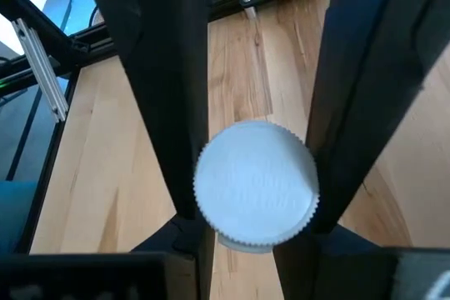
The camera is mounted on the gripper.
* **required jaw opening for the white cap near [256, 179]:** 2.8 centimetres
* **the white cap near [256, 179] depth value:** 5.9 centimetres
